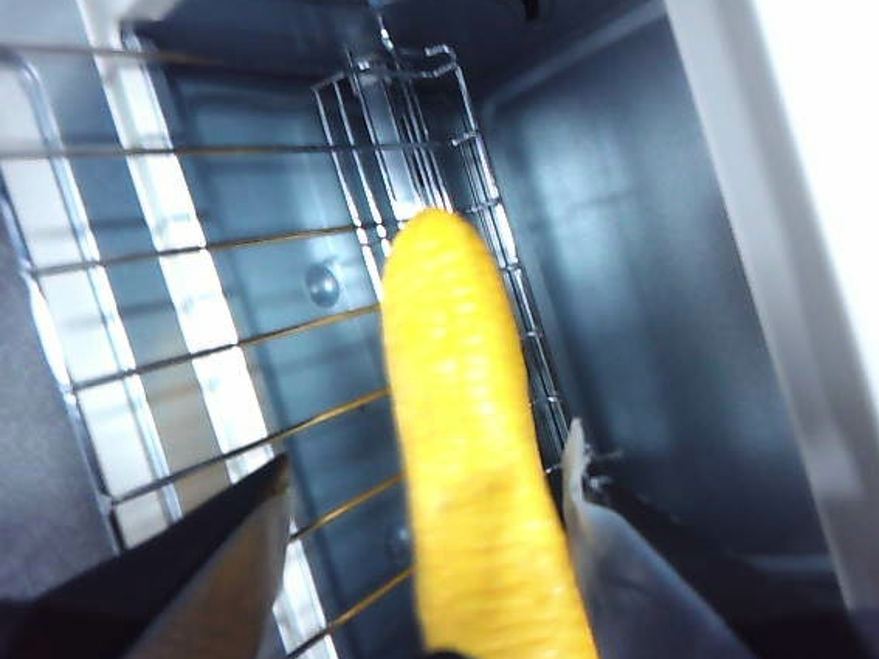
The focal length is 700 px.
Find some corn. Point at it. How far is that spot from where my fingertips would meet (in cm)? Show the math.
Where the fingertips would meet: pixel (433, 472), depth ≈ 13.4 cm
Corn: pixel (495, 583), depth ≈ 15.6 cm
Ahead = object depth - fingertip depth = 15.6 - 13.4 = 2.2 cm
Right of the fingertips ≈ 1.4 cm
Down from the fingertips ≈ 2.9 cm
Total distance = √(ahead² + right² + down²) = √(2.2² + 1.4² + 2.9²) = 3.9 cm
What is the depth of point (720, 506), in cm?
28.5
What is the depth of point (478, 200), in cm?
29.6
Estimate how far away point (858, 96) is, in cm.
9.4
